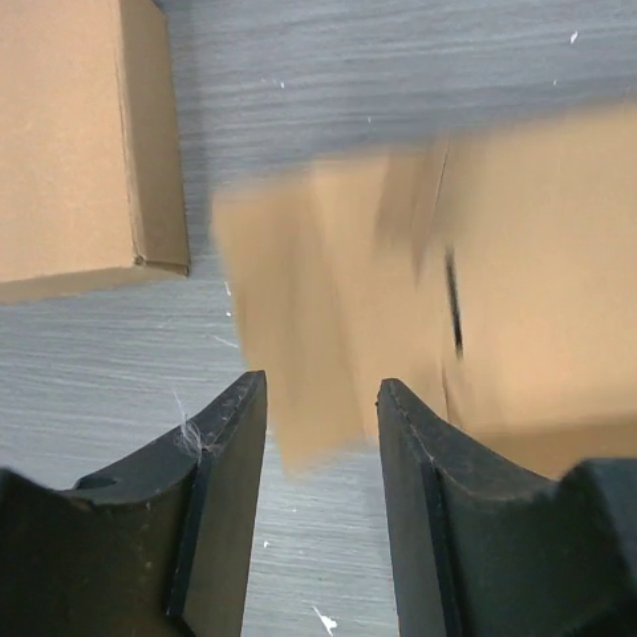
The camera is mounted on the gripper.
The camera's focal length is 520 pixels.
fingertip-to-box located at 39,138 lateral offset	0.18 m to the left.
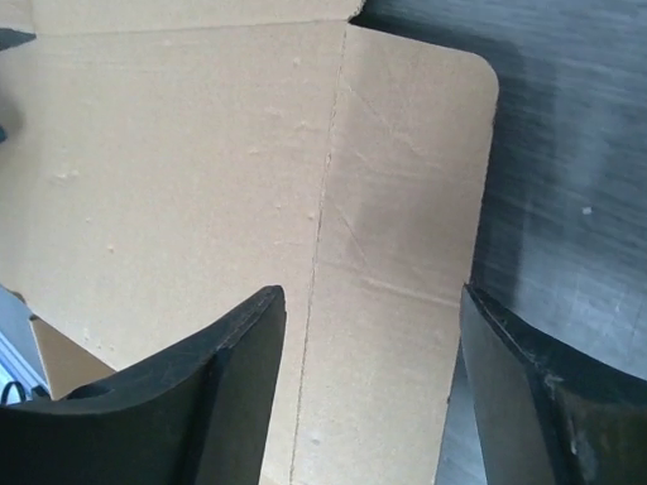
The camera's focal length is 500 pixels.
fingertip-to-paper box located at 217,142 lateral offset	0.07 m to the left.
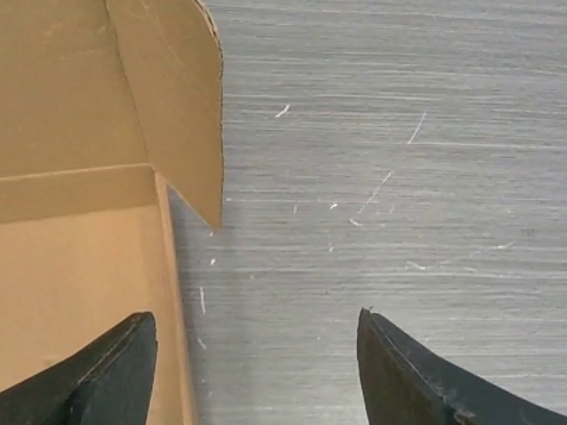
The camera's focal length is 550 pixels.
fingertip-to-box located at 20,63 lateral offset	0.09 m to the left.
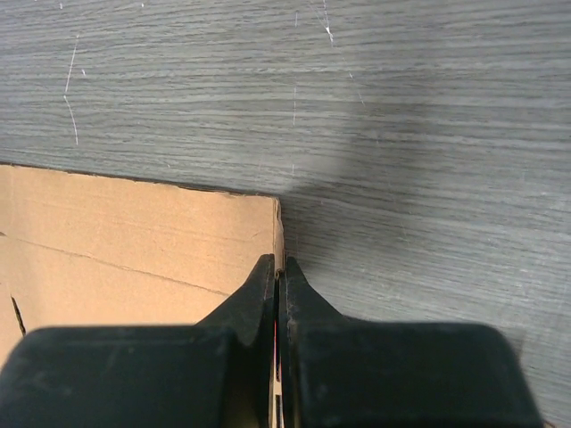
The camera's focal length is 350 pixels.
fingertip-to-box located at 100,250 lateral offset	0.12 m to the left.
